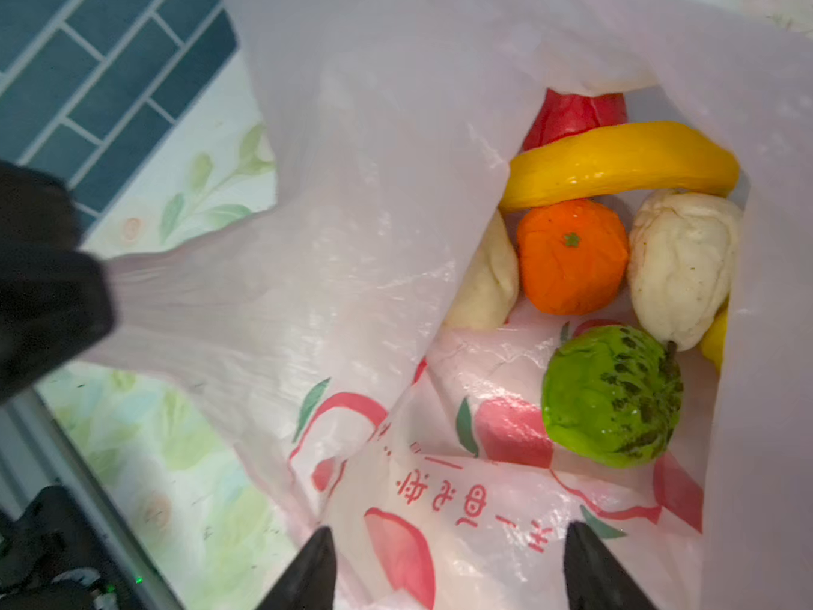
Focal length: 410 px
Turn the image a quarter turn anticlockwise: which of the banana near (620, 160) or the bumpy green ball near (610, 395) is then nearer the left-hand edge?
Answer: the banana
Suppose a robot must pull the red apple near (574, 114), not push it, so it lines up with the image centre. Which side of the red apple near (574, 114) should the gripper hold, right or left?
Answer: left
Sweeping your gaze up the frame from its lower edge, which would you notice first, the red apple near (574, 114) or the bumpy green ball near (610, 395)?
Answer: the bumpy green ball
